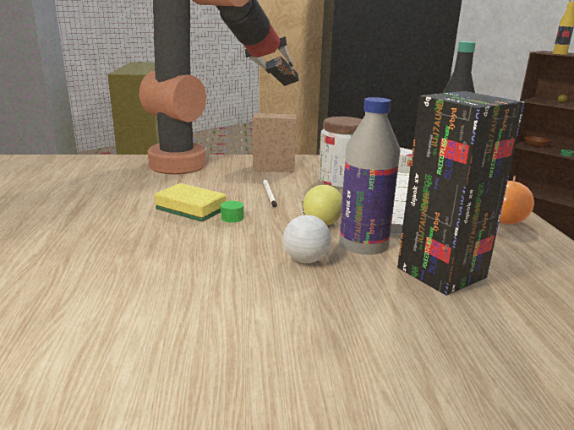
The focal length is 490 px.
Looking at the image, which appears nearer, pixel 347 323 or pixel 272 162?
pixel 347 323

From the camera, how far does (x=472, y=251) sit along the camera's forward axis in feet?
1.722

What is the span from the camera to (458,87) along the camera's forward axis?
3.008 feet

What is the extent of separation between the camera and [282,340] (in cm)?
45.0

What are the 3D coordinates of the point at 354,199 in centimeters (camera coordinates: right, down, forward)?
(8.1, -1.8, 59.1)

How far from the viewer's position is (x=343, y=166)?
31.90 inches

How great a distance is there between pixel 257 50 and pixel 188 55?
0.619 feet

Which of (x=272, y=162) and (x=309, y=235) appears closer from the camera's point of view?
(x=309, y=235)

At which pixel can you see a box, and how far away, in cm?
(274, 142), 88.7 cm

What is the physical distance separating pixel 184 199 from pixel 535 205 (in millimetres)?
2359

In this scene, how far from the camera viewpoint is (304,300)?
513 millimetres

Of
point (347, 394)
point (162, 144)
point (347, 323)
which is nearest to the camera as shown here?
point (347, 394)

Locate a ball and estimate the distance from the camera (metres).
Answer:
[307, 239], 0.555 metres

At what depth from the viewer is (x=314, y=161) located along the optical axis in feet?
3.195

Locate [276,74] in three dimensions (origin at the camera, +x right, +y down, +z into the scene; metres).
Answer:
(-0.023, -0.315, 1.107)

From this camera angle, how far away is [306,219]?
0.567m

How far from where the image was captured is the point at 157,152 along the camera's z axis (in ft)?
2.884

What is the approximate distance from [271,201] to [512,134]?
1.206 feet

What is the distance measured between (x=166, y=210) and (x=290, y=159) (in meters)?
0.273
